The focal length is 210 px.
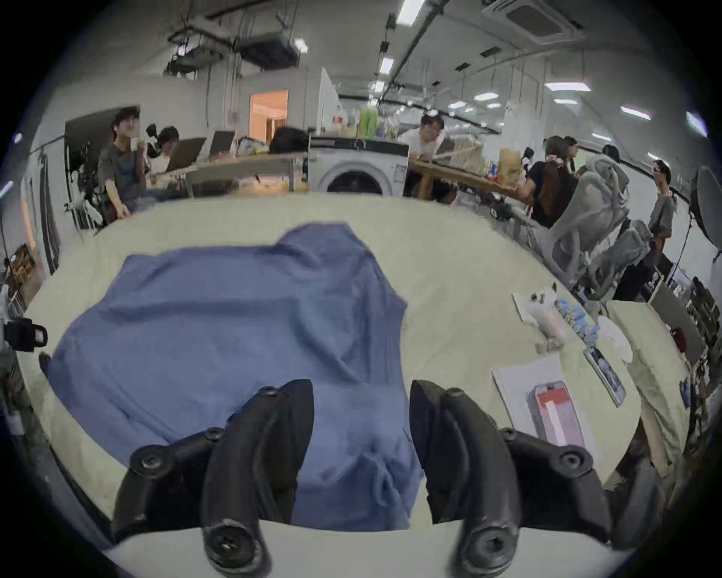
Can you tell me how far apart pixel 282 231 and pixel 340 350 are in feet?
1.252

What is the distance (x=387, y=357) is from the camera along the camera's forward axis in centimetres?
24.2

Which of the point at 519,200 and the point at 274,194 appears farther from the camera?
the point at 519,200

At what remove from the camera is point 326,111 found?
4945 millimetres

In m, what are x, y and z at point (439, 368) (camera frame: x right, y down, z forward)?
(0.094, 0.096, 0.236)

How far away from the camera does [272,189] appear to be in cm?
141.6

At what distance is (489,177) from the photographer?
3.849 feet

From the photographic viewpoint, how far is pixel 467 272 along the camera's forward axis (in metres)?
0.429

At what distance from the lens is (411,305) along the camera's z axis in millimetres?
325

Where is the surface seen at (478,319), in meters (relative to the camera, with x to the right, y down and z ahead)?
(0.190, 0.048, 0.311)

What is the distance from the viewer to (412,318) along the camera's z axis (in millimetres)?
301

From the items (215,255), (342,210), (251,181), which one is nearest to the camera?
(215,255)

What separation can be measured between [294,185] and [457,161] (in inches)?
40.80

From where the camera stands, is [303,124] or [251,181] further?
[303,124]

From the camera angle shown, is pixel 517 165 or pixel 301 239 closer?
pixel 301 239

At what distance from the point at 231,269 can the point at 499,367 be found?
0.454 m

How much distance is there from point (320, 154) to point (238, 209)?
25.49 inches

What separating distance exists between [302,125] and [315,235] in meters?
6.075

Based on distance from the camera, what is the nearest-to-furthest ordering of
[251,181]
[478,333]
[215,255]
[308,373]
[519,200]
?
[308,373] → [478,333] → [215,255] → [519,200] → [251,181]

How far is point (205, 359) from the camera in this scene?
0.206 metres

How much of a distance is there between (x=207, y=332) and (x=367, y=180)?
1.200 meters

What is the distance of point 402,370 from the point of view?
23.3cm

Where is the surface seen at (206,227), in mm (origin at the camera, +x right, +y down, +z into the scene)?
(-463, -187, 517)
